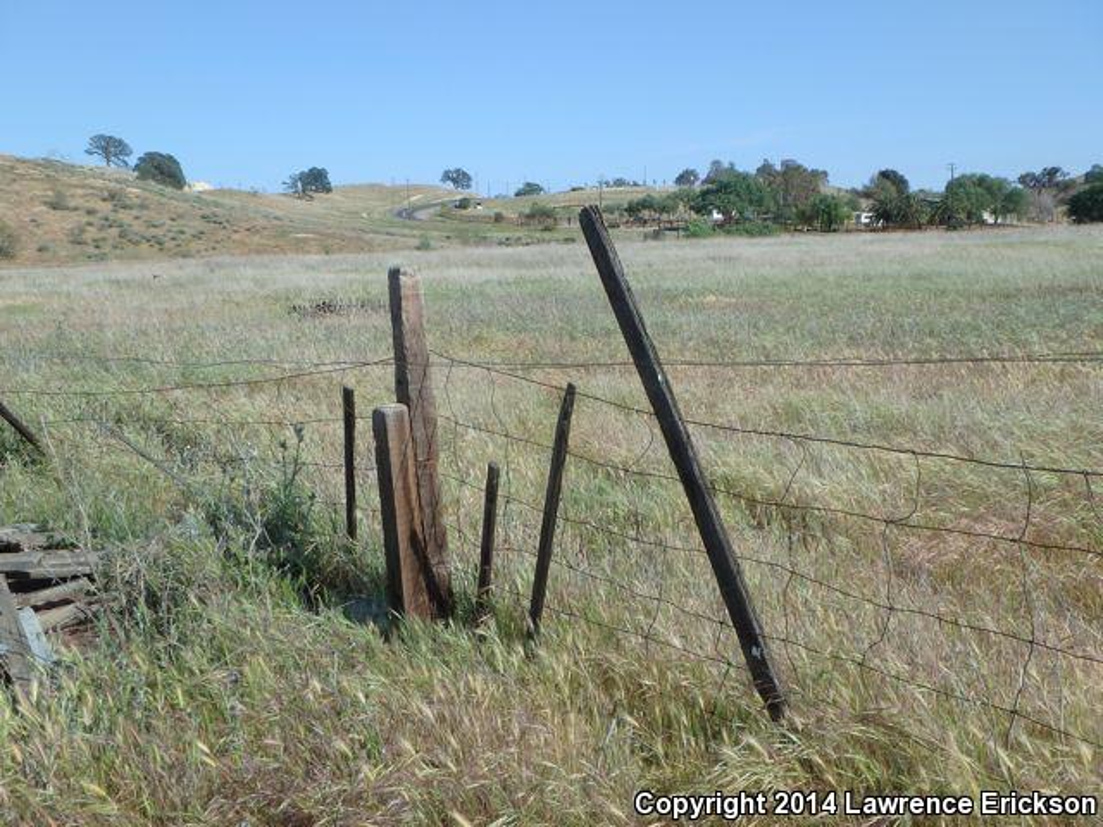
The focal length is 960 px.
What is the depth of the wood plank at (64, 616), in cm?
425.8
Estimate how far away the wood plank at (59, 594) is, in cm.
428.9
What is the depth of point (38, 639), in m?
3.830
